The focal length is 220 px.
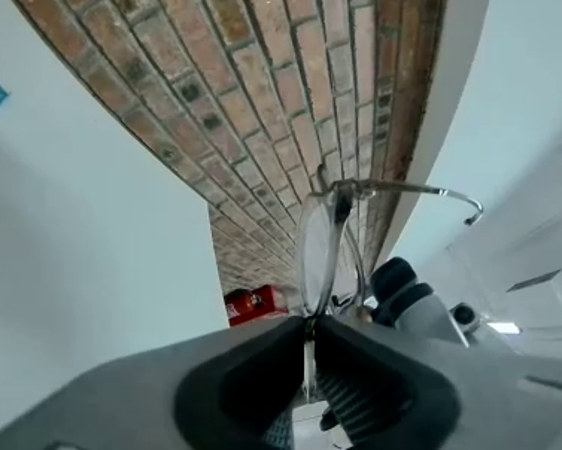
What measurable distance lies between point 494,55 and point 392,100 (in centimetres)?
29.0

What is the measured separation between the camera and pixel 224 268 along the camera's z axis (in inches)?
46.41

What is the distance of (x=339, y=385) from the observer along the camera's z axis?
9.0 centimetres

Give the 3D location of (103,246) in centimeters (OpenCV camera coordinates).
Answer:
(-24.9, 3.2, 28.1)

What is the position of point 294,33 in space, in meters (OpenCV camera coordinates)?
(0.014, -0.344, 0.328)

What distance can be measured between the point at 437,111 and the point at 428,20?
0.254 meters

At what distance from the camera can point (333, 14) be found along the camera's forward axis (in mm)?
307

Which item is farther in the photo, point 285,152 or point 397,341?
point 285,152

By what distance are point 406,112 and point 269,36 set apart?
1.615 feet

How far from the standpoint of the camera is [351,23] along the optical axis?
12.84 inches

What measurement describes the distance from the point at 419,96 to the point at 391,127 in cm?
13.4

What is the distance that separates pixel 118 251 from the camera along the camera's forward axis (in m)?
0.305

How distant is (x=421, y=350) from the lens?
0.063 metres

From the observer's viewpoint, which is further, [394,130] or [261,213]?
[261,213]

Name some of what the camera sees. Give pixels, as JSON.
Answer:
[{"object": "glasses", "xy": [321, 249]}]

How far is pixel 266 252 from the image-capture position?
115.5cm

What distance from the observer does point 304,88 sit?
43.8cm

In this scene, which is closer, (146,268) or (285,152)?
(146,268)
